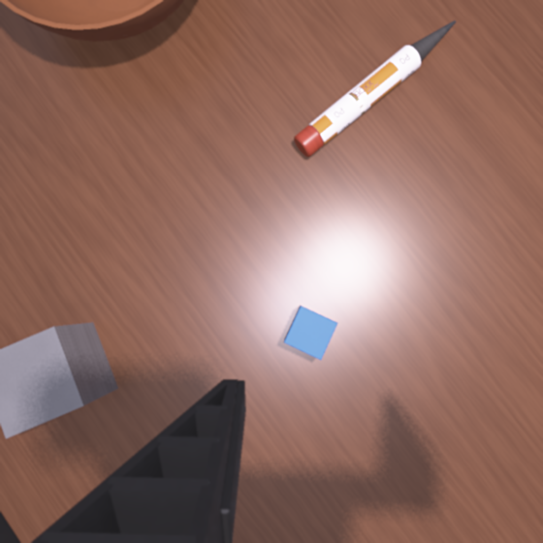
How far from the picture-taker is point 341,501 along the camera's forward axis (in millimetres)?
292

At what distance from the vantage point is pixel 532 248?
297 mm

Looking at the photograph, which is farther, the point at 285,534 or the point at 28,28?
the point at 28,28

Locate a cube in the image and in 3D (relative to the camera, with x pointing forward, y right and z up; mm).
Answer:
(310, 333), at (274, 25, -40)

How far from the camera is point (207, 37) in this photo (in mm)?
320

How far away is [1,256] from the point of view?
315 mm

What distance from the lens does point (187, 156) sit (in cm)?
31.4

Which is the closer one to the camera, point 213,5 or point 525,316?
point 525,316

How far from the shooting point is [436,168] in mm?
305

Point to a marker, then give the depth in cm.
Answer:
(367, 93), 29.3 cm

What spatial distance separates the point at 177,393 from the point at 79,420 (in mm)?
73

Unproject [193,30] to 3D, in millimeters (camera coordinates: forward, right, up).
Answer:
(321, -59, 182)

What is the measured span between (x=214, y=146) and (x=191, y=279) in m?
0.100

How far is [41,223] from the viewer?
0.316m

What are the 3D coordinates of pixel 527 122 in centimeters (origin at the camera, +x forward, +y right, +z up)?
(30.4, 18.4, 10.7)

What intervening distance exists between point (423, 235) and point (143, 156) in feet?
0.695

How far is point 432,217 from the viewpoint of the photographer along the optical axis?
0.302 meters

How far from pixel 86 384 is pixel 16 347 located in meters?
0.047
